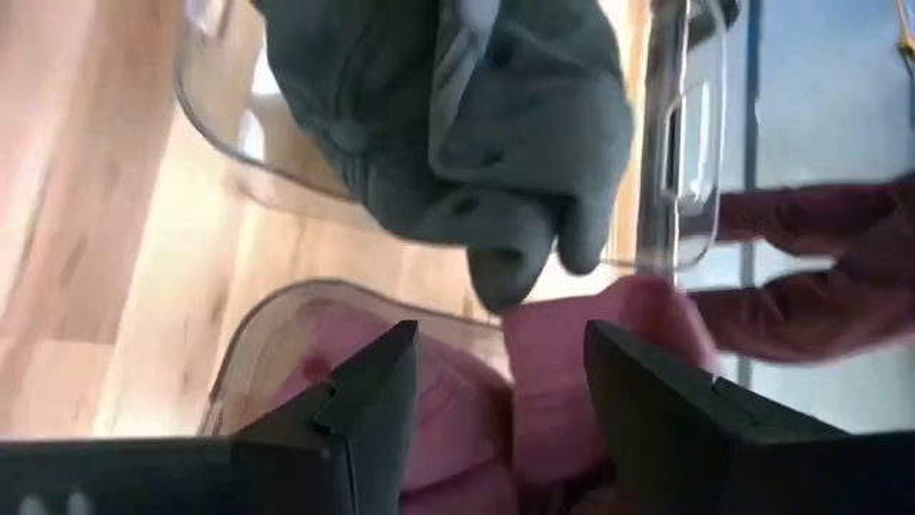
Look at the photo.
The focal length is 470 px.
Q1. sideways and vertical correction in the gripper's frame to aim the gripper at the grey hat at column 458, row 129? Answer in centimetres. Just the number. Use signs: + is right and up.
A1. [-1.3, 4.0]

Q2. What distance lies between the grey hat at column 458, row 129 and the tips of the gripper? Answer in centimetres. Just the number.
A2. 8.8

